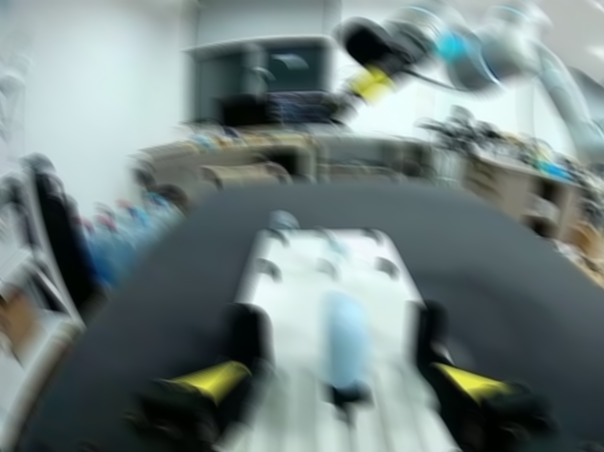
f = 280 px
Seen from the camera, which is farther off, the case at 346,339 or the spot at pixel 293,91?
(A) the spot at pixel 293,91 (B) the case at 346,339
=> A
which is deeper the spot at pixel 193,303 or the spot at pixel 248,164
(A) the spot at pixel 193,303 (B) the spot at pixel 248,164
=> B
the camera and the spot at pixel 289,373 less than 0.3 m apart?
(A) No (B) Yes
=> B
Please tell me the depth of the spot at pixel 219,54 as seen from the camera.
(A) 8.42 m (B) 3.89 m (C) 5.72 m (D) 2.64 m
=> D
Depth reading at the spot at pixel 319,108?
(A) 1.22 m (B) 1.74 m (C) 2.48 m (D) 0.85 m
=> C
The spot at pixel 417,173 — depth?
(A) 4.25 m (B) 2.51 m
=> B
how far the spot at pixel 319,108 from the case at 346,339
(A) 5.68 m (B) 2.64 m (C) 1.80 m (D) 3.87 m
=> B
